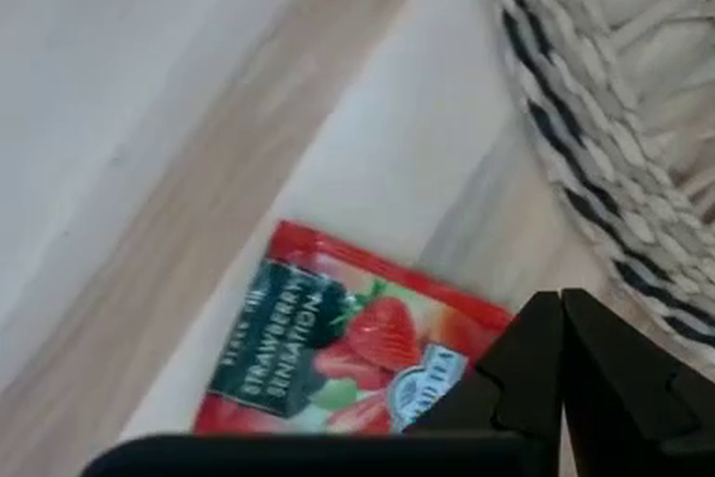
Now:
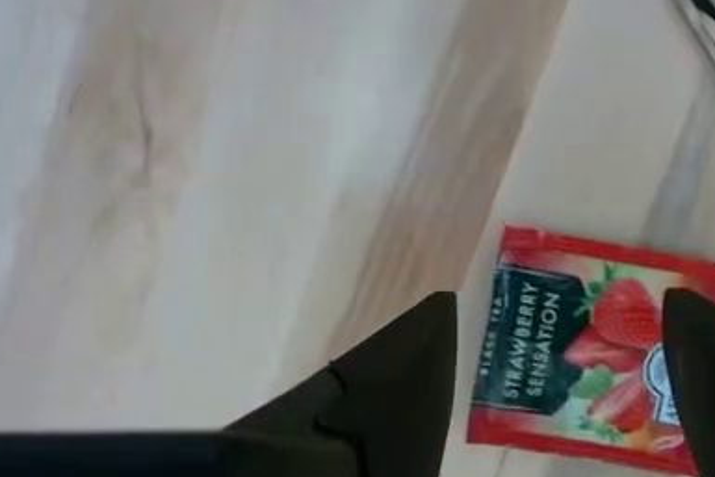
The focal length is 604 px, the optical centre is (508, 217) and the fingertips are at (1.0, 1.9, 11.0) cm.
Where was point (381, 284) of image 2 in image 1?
[141, 250]
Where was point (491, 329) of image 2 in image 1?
[244, 319]
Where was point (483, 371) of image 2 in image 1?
[226, 360]
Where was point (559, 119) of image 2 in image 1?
[362, 129]
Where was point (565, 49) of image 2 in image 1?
[382, 63]
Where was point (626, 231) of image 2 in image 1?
[406, 252]
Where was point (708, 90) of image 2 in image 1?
[511, 135]
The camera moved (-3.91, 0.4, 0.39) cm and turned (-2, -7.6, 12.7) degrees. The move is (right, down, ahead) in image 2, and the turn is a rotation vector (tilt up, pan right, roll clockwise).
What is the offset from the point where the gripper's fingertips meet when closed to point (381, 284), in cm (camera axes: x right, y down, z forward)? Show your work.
Same point in image 1: (141, 250)
Lens distortion: small
Corrected for the turn = (141, 250) rotated by (2, 7.6, -12.7) degrees = (256, 293)
Parallax in x = 256 - 381 = -125 px
Pixels from centre = 256 - 508 = -252 px
Depth = (focal length × move right - pixels from centre × move ahead) / parallax = (604 × (-3.91) - (-252) × 0.39) / (-125) = (-2361.64 - (-98.28)) / (-125) = -2263.36 / (-125) = 18.1 cm
Right of the camera = (x - centre x) × depth / focal length = (381 - 508) × 18.1 / 604 = -3.8 cm
Down from the camera = (y - centre y) × depth / focal length = (284 - 217) × 18.1 / 604 = 2.0 cm
Offset = (right, down, depth) - fingertips = (-3.8, 2.0, 18.1) - (1.0, 1.9, 11.0) = (-4.8, 0.1, 7.1) cm
Would closing now pinch that exact spot? no
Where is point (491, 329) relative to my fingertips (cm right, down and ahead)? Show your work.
Same point in image 1: (244, 319)
Lens distortion: small
Corrected for the turn = (244, 319) rotated by (2, 7.6, -12.7) degrees = (360, 338)
Parallax in x = 360 - 491 = -131 px
Pixels from centre = 360 - 508 = -148 px
Depth = (focal length × move right - pixels from centre × move ahead) / parallax = (604 × (-3.91) - (-148) × 0.39) / (-131) = (-2361.64 - (-57.72)) / (-131) = -2303.92 / (-131) = 17.6 cm
Right of the camera = (x - centre x) × depth / focal length = (491 - 508) × 17.6 / 604 = -0.5 cm
Down from the camera = (y - centre y) × depth / focal length = (329 - 217) × 17.6 / 604 = 3.3 cm
Offset = (right, down, depth) - fingertips = (-0.5, 3.3, 17.6) - (1.0, 1.9, 11.0) = (-1.5, 1.4, 6.6) cm
Would closing now pinch that exact spot? no
